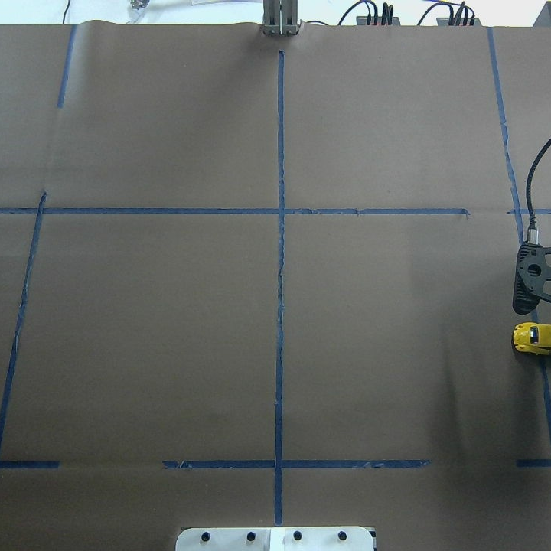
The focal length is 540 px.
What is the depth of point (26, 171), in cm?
92.4
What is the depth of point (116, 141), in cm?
94.0
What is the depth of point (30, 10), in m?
1.194
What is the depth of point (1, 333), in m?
0.820
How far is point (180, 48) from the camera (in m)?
1.022
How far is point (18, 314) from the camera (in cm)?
82.7
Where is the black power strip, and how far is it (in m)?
(467, 17), 1.130 m
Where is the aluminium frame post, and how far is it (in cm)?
(279, 17), 99.0 cm
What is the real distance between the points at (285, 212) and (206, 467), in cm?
41.7
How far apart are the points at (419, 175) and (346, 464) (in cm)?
49.4
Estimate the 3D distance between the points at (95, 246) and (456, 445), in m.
0.636
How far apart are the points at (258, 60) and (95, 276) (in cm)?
50.7
